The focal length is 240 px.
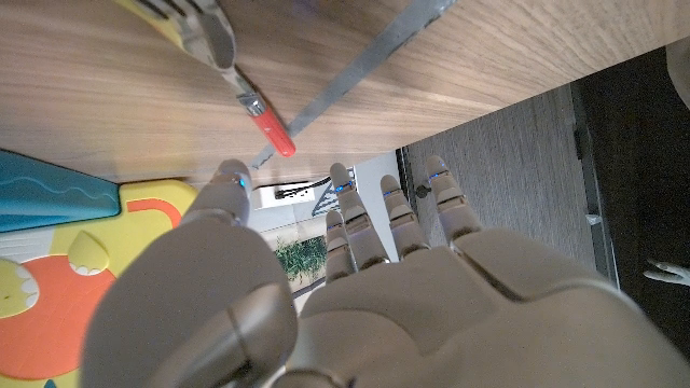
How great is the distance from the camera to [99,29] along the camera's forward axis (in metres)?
0.086

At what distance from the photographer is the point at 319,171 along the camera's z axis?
0.516 metres

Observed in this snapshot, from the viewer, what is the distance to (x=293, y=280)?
67.6 centimetres

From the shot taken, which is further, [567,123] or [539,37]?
[567,123]

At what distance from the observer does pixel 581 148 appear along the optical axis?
113.3cm

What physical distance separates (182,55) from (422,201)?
189.7 centimetres

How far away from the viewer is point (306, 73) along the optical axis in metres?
0.138

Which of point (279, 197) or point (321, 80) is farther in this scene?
point (279, 197)

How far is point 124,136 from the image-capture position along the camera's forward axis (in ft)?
0.575

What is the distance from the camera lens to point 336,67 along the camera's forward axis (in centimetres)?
13.7

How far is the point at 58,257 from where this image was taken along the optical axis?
0.893 ft

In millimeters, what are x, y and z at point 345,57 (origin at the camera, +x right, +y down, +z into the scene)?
(2, -72, 129)

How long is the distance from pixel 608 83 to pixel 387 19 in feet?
4.944

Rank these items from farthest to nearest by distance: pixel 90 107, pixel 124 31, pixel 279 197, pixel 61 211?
pixel 279 197 > pixel 61 211 > pixel 90 107 > pixel 124 31

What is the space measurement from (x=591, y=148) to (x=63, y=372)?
67.53 inches

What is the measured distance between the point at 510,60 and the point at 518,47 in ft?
0.055

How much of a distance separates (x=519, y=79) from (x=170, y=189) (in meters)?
0.405

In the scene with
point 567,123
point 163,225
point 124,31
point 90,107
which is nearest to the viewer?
point 124,31

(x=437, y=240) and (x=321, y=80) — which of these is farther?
(x=437, y=240)

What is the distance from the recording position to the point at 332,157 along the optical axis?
0.395 meters

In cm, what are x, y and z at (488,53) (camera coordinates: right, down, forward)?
(9.3, -8.6, 15.1)

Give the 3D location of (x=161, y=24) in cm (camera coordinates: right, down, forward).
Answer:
(-6.7, -6.0, 8.8)

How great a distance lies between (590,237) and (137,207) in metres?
1.707
